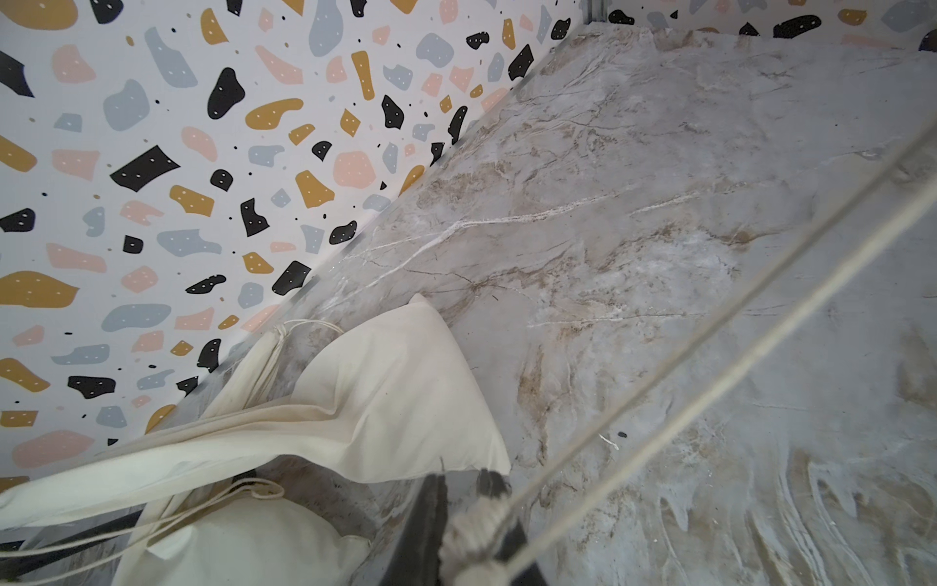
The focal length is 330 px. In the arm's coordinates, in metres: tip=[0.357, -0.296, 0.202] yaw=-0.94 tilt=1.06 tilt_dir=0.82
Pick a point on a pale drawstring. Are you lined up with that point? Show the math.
Pale drawstring: pixel (723, 380)
Where the gripper would land, going straight down: (542, 511)
Offset right in the picture ≈ 0.149 m
Offset up in the picture ≈ 0.079 m
Picture right, in the arm's axes = (cos(yaw), sin(yaw)) = (cos(-0.94), sin(-0.94)) = (0.590, -0.808)
Picture up, in the arm's axes = (-sin(yaw), cos(yaw)) = (0.808, 0.590)
Move = offset right × picture right + offset up × picture up = 0.149 × (0.590, -0.808) + 0.079 × (0.808, 0.590) = (0.152, -0.074) m
New position = tip + move = (0.357, -0.296) + (0.152, -0.074) = (0.509, -0.370) m
Length of the move = √(0.152² + (-0.074)²) = 0.169 m
Lined up (within 0.02 m)? 0.169 ≥ 0.02, so no
